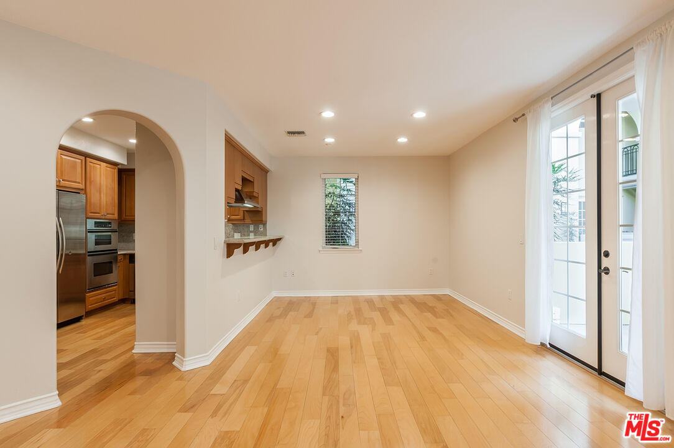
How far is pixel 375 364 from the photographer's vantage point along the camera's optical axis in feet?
9.95

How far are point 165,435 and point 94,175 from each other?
442cm

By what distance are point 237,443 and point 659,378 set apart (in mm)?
2704

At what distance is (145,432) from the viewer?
2002mm

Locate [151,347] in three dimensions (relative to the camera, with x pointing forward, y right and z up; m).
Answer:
(3.37, -1.92, -1.28)

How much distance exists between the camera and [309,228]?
20.4ft

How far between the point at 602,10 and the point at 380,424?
9.81ft

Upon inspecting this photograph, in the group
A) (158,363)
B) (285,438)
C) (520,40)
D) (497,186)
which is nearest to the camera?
(285,438)

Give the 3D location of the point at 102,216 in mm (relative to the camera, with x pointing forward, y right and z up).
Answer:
(5098, -3663, 122)

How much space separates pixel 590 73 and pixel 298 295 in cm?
518

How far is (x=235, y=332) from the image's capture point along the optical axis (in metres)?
3.91

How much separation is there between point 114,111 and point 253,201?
2.70 m

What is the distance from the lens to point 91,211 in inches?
191

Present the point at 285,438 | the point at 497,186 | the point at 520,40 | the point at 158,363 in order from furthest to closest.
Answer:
the point at 497,186 > the point at 158,363 > the point at 520,40 > the point at 285,438

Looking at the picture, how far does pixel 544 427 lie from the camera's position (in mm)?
2023

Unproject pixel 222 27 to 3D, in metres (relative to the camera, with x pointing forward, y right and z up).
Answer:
(2.21, -0.77, 1.34)

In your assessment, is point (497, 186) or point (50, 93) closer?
point (50, 93)

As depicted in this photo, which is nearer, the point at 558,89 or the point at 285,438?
the point at 285,438

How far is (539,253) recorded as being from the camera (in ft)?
11.0

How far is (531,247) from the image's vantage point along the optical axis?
344 centimetres

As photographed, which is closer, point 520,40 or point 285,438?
point 285,438

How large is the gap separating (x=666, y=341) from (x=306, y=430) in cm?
231

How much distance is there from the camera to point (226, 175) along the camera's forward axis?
12.6 feet
